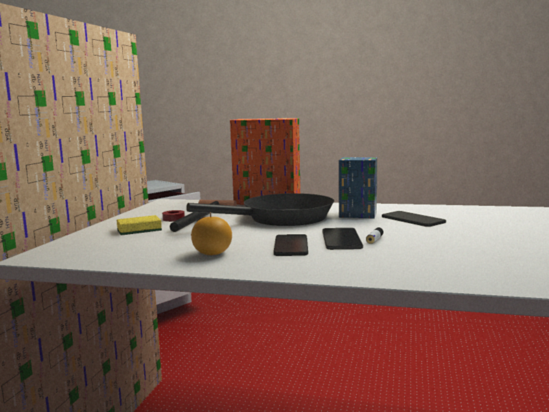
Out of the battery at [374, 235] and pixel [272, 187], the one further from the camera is pixel [272, 187].
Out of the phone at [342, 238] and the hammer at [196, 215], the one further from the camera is the hammer.
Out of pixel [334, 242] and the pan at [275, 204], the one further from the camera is the pan at [275, 204].
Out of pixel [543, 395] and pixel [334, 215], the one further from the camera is pixel [543, 395].
